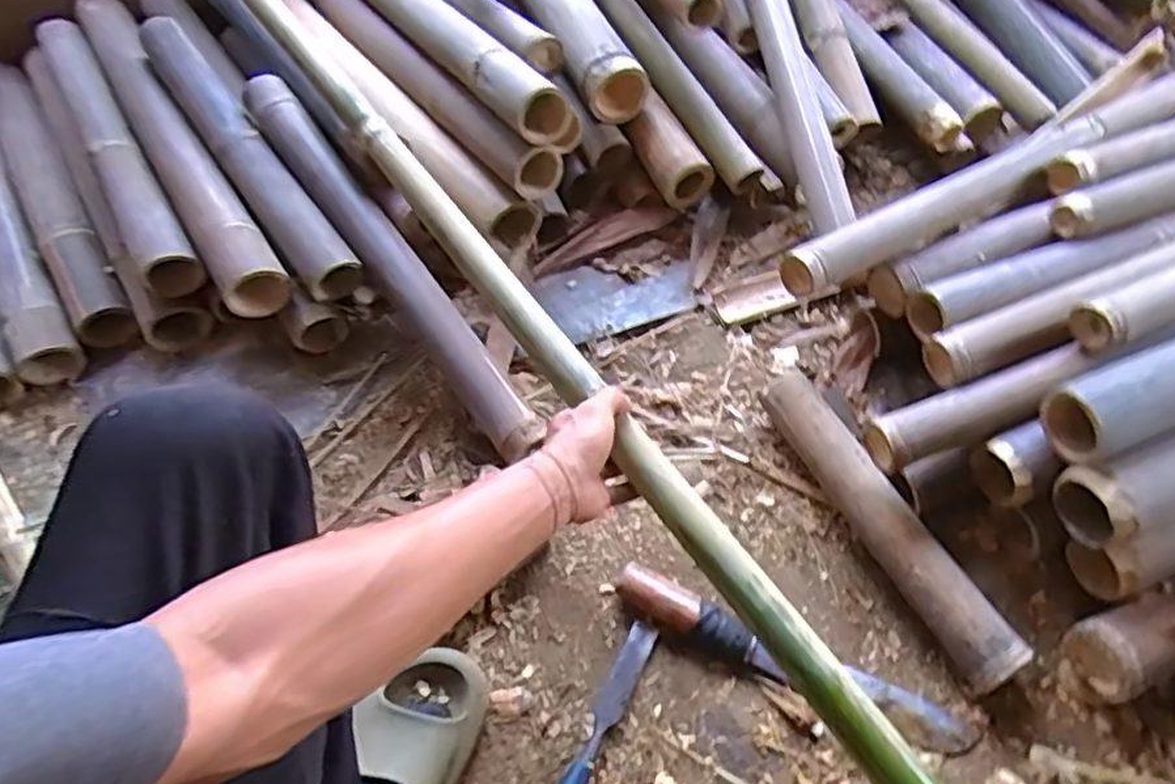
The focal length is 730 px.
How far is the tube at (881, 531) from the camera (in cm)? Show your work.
Edges: (766, 386), (1010, 681)
Physical span ~ 38.3 cm
Span in the image = sqrt((1010 - 766)**2 + (681 - 386)**2) = 383 px
Depth = focal length * physical span / span in the image = 730 * 38.3 / 383 = 73.0 cm
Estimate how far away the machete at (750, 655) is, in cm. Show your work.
Edges: (613, 580), (970, 749)
Physical span ~ 36.6 cm
Span in the image = sqrt((970 - 613)**2 + (749 - 580)**2) = 395 px
Depth = focal length * physical span / span in the image = 730 * 36.6 / 395 = 67.6 cm
